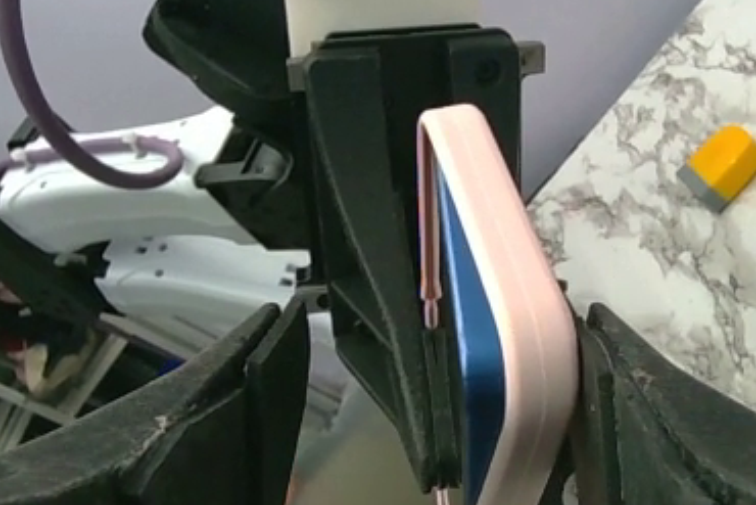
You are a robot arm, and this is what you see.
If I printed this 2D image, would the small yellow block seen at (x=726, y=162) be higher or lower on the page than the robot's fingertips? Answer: Higher.
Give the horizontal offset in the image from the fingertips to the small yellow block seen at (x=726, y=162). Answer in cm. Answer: Right by 17.4 centimeters.
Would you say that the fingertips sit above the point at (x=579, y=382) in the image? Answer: Yes.
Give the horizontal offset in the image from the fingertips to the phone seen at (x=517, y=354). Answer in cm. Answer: Right by 1.2 centimeters.
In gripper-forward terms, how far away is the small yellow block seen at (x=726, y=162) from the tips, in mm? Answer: ~285 millimeters.
